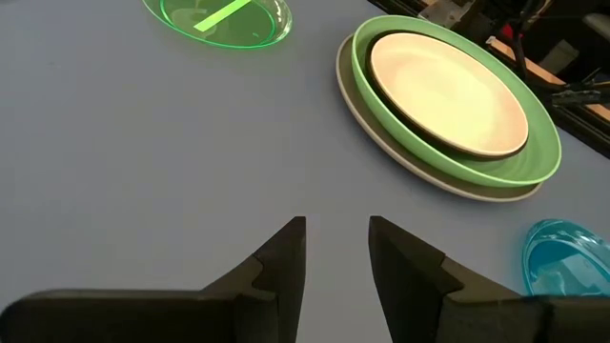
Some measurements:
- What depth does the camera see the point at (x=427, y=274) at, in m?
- Around 0.07m.
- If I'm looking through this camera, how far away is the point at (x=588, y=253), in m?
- 0.30m.
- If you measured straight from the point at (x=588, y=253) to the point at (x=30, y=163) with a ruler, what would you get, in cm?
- Straight line: 47cm.
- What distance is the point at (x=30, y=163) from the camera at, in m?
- The depth is 0.19m.
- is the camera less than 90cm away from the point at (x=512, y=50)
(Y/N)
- Y
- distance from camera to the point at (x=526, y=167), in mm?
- I'd estimate 310mm.
